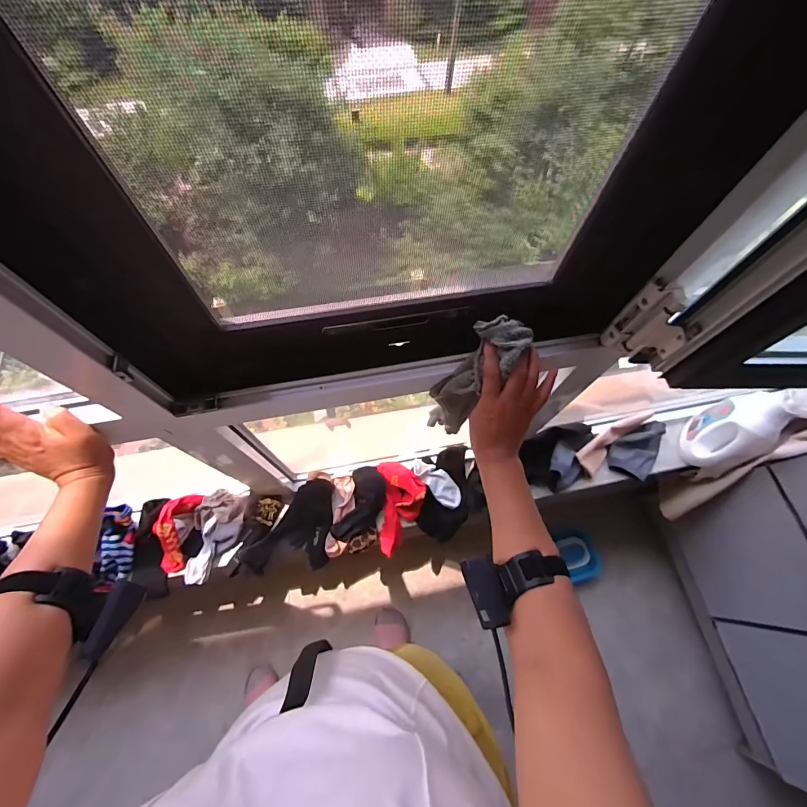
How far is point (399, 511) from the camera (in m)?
0.893
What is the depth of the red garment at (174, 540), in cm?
86.3
